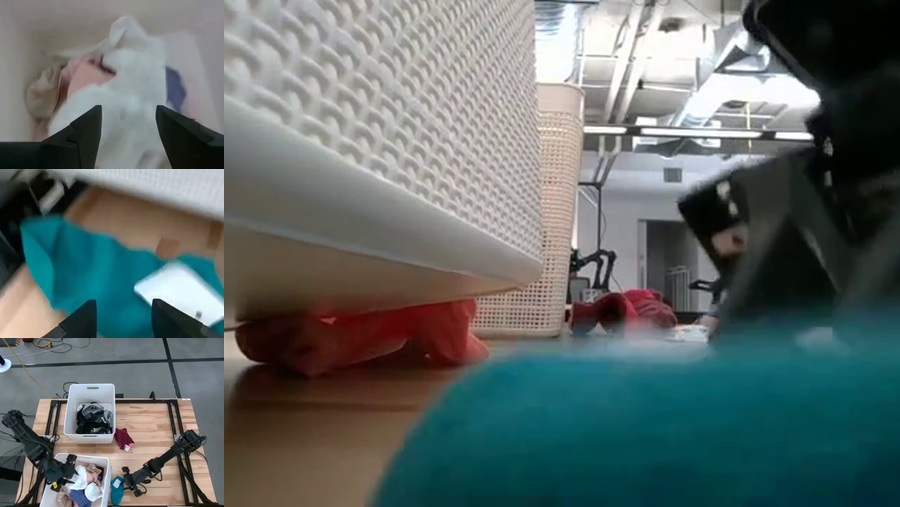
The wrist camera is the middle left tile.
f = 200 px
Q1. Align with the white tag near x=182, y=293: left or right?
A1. right

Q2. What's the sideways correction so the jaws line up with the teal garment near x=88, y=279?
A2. left by 2 cm

